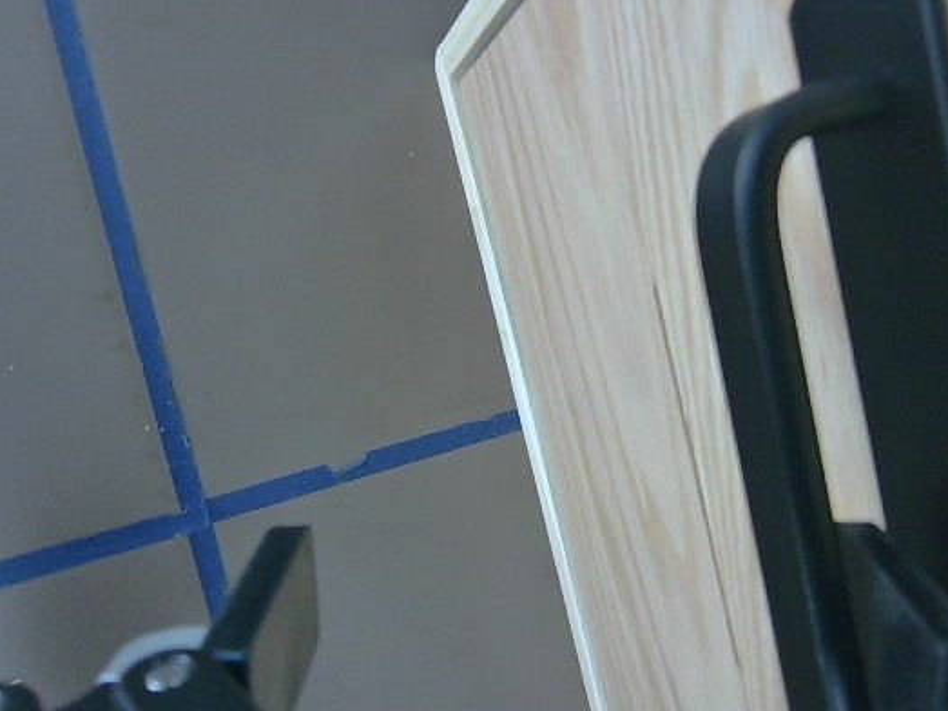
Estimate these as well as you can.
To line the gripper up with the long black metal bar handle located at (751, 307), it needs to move 26 mm right.
